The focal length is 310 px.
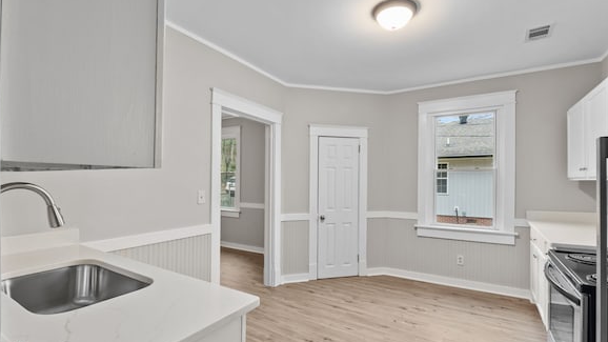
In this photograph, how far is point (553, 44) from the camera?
288cm

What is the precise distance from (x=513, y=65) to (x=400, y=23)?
191 cm

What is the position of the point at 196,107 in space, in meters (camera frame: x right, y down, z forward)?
(-0.96, -0.56, 2.78)

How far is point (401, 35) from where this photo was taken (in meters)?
2.74

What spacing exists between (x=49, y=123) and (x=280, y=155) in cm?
338

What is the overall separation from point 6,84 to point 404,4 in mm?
2320

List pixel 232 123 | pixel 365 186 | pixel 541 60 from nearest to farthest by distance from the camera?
pixel 541 60 → pixel 365 186 → pixel 232 123

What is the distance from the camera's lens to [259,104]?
3.54 m

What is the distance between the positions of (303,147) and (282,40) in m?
1.51

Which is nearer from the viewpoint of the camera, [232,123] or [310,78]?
[310,78]

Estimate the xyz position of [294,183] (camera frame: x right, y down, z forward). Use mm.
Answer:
(-131, 165, 4018)

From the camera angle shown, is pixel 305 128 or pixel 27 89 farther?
pixel 305 128

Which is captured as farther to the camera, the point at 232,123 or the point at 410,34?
the point at 232,123

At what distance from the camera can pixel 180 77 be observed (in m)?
2.63

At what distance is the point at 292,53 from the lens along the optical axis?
124 inches

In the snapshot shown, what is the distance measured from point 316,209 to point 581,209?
2.86 metres

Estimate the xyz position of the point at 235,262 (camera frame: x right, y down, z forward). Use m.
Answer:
(-1.10, 1.46, 4.91)

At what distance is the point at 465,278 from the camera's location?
3756mm

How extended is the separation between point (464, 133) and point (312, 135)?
192 centimetres

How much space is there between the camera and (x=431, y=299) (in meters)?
3.39

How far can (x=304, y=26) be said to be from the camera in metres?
2.61

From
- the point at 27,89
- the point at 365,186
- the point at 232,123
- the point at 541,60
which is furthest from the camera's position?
the point at 232,123

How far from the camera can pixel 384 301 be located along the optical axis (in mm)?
3301
